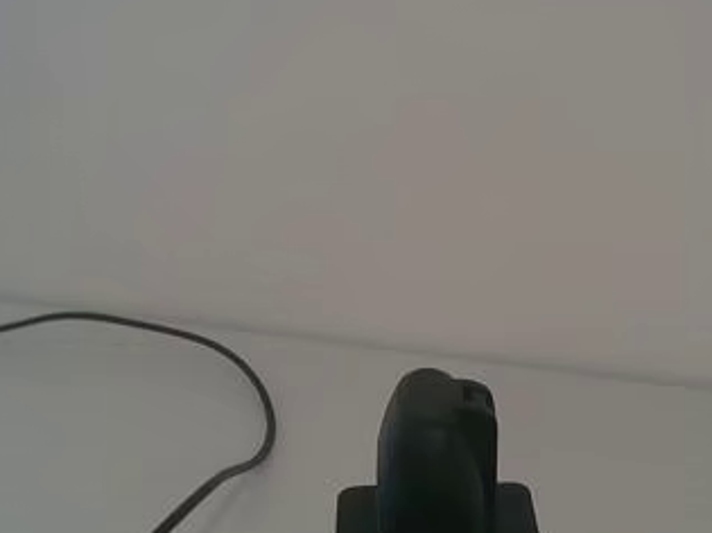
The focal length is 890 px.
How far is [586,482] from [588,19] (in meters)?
0.228

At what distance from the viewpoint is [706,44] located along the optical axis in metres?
0.440

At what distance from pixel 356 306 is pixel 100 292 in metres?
0.166

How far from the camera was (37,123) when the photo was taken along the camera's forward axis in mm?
531

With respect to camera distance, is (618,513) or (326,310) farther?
(326,310)

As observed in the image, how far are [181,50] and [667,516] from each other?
1.130 ft

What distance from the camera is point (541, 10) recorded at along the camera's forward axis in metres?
0.452

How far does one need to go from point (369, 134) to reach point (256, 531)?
0.232m

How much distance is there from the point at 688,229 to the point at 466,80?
14.6 cm

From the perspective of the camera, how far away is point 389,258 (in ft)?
1.759

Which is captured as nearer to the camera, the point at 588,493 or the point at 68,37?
the point at 588,493

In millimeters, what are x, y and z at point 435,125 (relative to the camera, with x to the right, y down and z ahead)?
(44, -76, 494)

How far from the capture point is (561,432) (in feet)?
1.438

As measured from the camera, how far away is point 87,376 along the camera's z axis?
0.501 metres

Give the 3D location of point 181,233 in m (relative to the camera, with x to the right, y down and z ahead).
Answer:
(-0.105, -0.019, 0.548)

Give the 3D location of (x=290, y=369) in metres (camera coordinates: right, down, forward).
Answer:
(-0.037, 0.060, 0.509)

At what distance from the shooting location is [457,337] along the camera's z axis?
542 mm

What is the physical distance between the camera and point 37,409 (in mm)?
471

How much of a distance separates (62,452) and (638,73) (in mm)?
345

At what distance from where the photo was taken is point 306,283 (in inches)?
21.80

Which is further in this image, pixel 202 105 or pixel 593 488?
pixel 202 105
